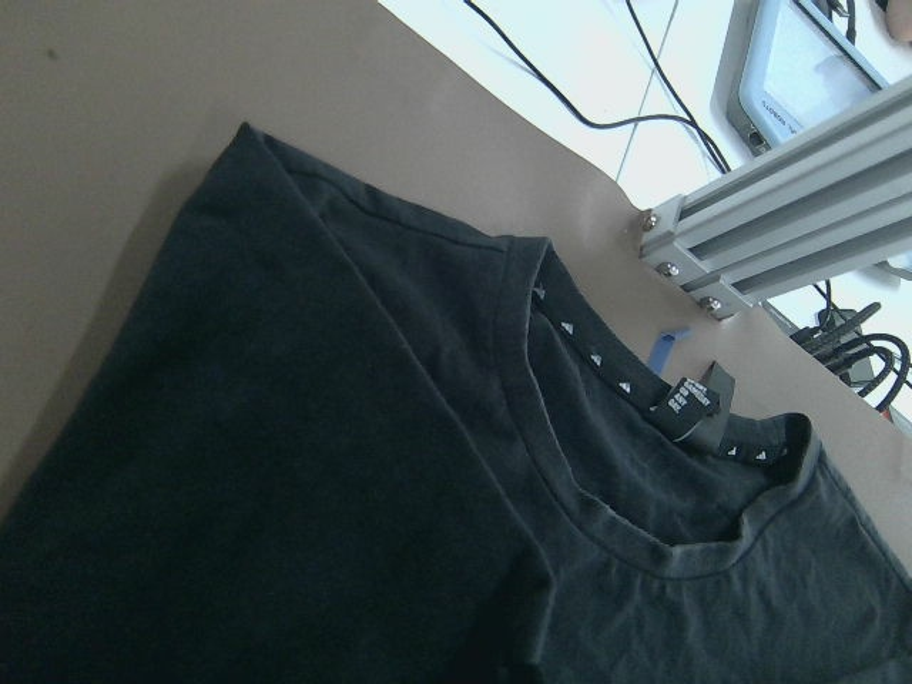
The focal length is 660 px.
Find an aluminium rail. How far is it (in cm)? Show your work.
Pixel: (777, 200)
Endpoints: (768, 152), (833, 276)
Size in pixels = sqrt((833 - 768)**2 + (276 - 152)**2) = 140 px
Real size ~ 6.4 cm
Depth = focal length * real size / size in pixels = 660 * 6.4 / 140 = 30.2 cm
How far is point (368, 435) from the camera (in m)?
0.235
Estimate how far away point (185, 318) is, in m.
0.212
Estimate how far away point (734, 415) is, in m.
0.340
